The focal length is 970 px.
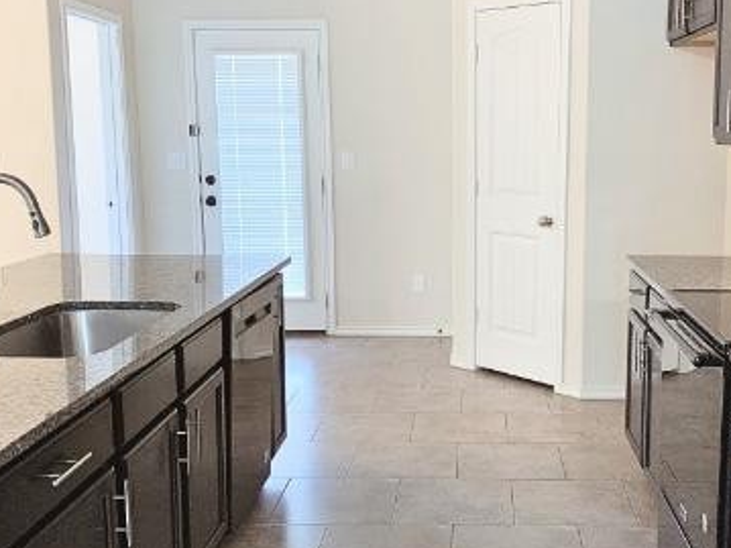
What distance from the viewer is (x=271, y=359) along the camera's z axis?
3764 mm

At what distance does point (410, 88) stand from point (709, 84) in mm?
2149

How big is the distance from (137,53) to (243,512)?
398 centimetres

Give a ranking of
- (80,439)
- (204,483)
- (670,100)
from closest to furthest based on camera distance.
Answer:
(80,439)
(204,483)
(670,100)

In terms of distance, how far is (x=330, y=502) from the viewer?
3.72 metres

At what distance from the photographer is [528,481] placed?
3.86m

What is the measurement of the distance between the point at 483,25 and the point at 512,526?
291cm

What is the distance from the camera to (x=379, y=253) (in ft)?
21.4

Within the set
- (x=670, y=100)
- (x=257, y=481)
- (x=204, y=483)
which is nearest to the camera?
(x=204, y=483)

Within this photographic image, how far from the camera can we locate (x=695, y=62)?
15.5 ft

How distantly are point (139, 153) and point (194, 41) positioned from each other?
2.69 feet

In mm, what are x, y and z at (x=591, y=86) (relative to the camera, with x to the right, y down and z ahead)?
(1126, -934, 4753)

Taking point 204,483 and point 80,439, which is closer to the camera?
point 80,439

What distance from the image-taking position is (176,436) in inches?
105

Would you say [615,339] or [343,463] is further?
[615,339]

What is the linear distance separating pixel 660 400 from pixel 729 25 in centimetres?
140

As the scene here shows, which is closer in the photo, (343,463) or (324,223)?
(343,463)

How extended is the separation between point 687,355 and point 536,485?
1.34m

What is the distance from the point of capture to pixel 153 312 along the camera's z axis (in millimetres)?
3012

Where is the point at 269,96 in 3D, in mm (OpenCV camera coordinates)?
(-625, -1170, 6481)

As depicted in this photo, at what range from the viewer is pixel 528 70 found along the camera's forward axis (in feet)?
16.6

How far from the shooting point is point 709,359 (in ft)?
7.88

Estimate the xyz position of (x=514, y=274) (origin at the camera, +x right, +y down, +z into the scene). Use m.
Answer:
(0.82, 0.00, 5.32)
